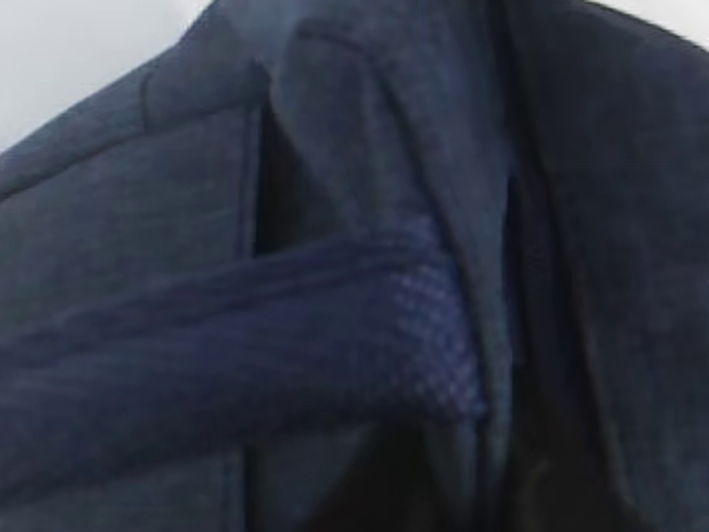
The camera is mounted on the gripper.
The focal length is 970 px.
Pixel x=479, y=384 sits 93 millimetres from the camera.
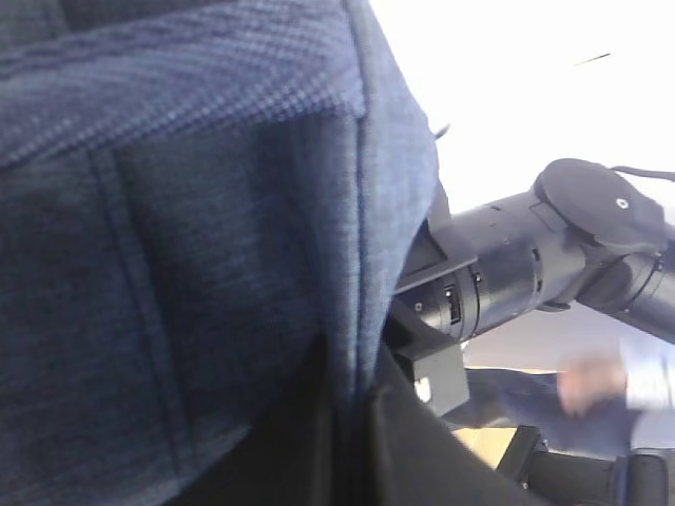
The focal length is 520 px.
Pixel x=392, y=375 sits 96 millimetres from the camera.
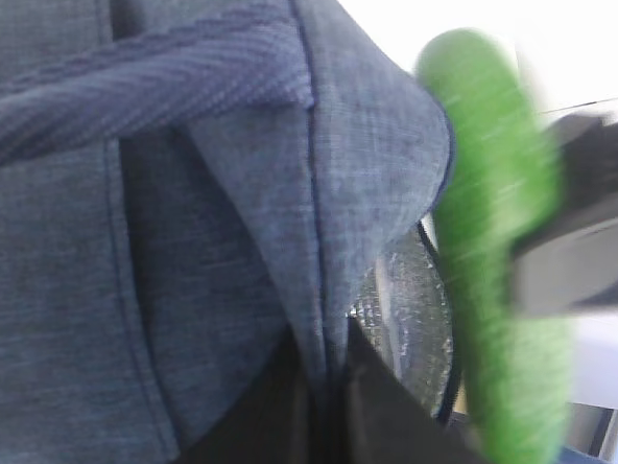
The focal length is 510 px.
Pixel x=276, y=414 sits 79 millimetres from the camera.
